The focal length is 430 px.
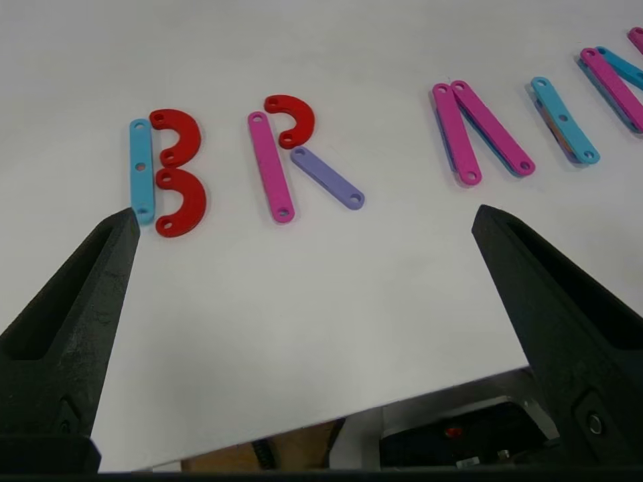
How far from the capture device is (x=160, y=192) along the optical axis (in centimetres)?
37.8

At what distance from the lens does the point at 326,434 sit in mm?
311

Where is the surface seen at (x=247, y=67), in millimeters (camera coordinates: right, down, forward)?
(-81, -188, 461)

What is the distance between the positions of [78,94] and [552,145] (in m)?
0.48

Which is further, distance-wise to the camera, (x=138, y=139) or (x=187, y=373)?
(x=138, y=139)

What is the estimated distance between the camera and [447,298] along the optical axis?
1.173 ft

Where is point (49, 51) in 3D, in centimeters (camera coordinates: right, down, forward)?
(-30.8, -21.5, 45.6)

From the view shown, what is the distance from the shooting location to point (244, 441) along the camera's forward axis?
11.48 inches

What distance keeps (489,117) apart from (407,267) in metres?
0.19

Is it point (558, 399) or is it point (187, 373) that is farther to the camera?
point (187, 373)

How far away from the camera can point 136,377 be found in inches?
11.93

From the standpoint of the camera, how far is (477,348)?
0.34 m

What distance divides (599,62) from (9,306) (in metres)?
0.62

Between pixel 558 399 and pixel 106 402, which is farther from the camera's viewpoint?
pixel 106 402

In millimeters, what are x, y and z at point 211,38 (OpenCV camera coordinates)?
(-126, -232, 481)

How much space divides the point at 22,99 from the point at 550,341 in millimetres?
512

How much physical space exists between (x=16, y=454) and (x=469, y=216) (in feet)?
1.26

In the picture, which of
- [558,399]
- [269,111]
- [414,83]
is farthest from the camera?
[414,83]

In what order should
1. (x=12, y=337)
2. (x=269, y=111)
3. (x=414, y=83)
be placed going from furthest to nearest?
(x=414, y=83) → (x=269, y=111) → (x=12, y=337)

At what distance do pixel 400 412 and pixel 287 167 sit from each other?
227mm

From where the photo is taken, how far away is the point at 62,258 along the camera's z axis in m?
0.34

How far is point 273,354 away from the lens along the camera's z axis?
1.056 ft

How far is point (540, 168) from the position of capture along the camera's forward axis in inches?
16.85
